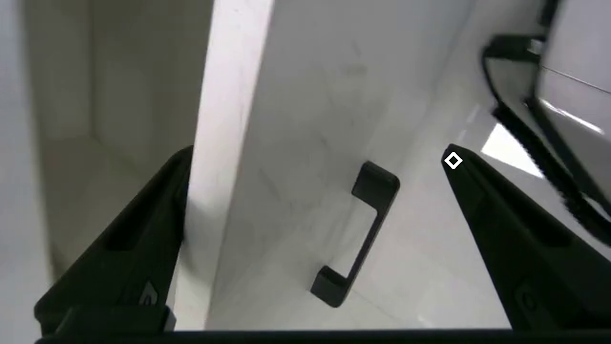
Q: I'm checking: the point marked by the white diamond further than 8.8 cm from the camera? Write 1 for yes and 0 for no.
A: 1
